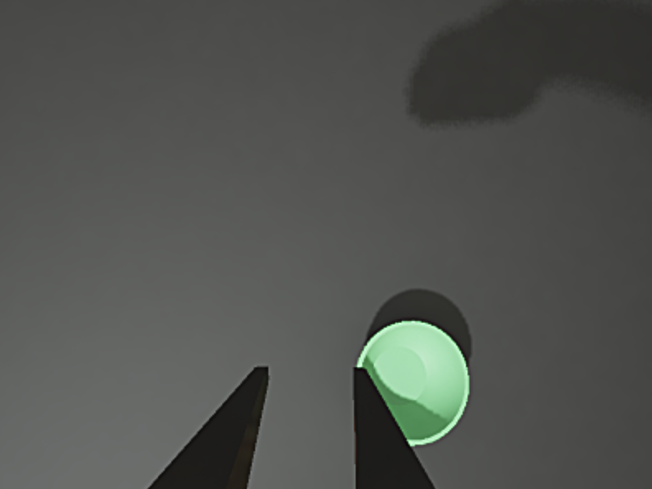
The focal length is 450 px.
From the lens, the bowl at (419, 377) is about 38.4 cm away.
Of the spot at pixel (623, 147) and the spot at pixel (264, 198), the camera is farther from the spot at pixel (623, 147).
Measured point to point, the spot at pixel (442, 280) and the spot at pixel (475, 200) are 8.4 cm apart.
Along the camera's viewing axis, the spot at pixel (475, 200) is 42.1 cm out.
